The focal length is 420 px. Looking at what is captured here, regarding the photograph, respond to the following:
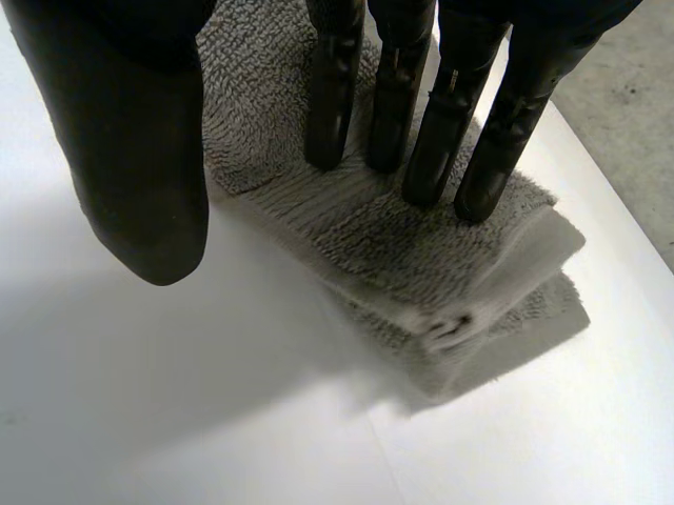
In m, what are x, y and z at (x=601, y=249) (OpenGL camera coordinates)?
(0.252, -0.001, -0.386)

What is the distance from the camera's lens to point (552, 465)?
19.0 cm

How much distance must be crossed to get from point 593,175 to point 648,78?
132 millimetres

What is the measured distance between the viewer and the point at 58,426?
12.3 centimetres

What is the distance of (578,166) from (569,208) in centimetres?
13.0

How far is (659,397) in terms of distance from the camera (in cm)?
28.9

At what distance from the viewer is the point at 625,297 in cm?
35.3

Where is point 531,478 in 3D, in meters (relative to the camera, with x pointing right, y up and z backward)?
(0.086, -0.100, -0.179)

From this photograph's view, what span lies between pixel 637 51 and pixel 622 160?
13.2 centimetres

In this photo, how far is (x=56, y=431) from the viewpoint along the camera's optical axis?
123 millimetres

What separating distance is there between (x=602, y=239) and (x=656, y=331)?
0.097 metres

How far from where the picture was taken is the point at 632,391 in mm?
269

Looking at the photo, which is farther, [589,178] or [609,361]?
[589,178]

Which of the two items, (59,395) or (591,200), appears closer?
(59,395)

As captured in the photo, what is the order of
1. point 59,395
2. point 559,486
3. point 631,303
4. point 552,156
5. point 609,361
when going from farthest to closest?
point 552,156 → point 631,303 → point 609,361 → point 559,486 → point 59,395

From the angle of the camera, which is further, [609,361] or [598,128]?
[598,128]

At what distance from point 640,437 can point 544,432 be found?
0.099m

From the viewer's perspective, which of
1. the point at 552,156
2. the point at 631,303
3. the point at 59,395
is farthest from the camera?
the point at 552,156

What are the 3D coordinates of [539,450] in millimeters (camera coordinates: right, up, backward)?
(95, -93, -190)

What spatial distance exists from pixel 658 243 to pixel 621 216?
7.0 centimetres

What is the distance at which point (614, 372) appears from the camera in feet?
0.874

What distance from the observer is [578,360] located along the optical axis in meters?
0.246

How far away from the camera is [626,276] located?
1.266 feet
